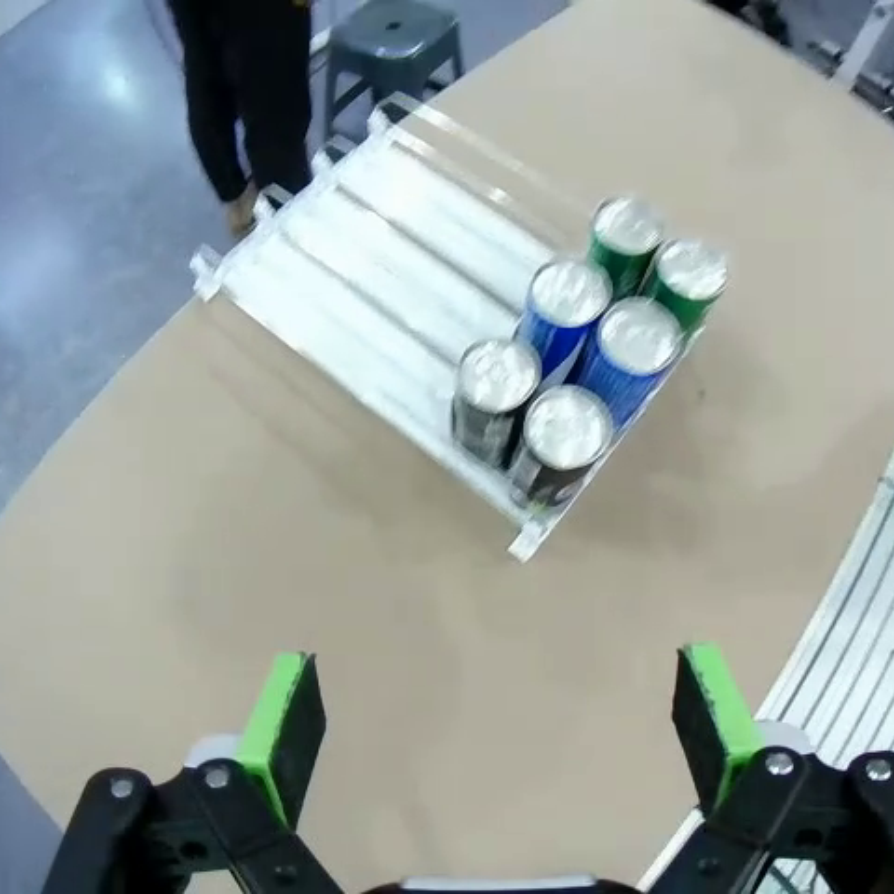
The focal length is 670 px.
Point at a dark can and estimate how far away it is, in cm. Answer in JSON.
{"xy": [568, 427], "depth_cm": 40.8}
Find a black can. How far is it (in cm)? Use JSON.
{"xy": [500, 367], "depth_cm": 41.6}
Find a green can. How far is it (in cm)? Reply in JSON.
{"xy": [628, 228], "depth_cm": 44.2}
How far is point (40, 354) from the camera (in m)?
1.472
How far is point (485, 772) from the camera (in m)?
0.453
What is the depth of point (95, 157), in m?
1.700
